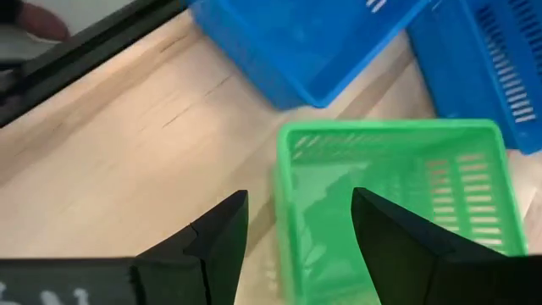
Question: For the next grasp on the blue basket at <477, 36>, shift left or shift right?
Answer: right

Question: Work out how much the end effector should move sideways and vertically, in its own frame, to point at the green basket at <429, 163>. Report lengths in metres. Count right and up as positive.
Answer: (+0.110, -0.026)

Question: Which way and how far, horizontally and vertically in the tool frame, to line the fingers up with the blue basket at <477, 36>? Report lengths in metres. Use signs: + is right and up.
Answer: (+0.135, +0.066)

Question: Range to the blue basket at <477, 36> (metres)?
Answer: 0.195

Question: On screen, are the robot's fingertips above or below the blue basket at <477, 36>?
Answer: below

